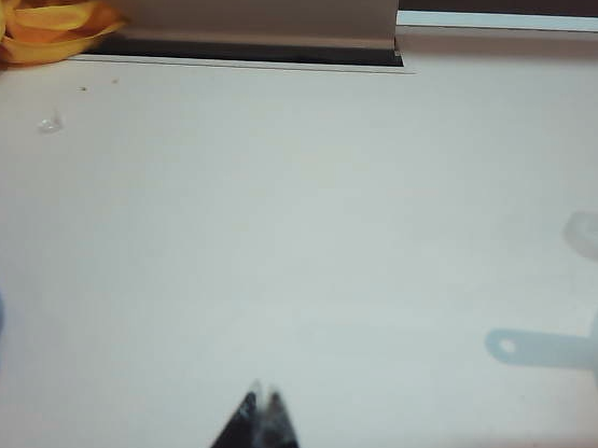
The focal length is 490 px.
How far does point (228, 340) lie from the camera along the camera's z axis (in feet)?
0.809

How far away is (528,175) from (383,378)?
0.715ft

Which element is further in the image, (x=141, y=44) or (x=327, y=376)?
(x=141, y=44)

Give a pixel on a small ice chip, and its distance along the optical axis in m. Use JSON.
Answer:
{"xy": [51, 122], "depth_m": 0.420}

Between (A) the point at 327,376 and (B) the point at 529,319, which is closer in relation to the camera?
(A) the point at 327,376

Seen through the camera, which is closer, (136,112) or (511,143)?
(511,143)

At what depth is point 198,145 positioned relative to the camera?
1.287 feet

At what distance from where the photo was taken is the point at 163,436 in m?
0.209

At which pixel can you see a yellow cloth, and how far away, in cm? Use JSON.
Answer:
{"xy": [21, 10], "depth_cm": 50.2}

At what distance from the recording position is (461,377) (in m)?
0.231

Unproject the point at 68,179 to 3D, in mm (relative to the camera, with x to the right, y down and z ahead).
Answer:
(-164, -32, 354)

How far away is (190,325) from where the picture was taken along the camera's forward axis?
0.833 ft

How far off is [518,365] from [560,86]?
36.1 centimetres

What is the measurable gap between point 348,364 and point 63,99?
0.372 m

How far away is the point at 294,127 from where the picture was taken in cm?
41.8

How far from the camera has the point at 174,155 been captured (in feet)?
1.248

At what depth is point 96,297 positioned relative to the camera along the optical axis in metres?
0.269

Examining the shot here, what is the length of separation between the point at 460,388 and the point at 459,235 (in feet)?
0.366

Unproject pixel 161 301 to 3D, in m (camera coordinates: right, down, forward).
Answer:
(-0.074, 0.042, 0.267)
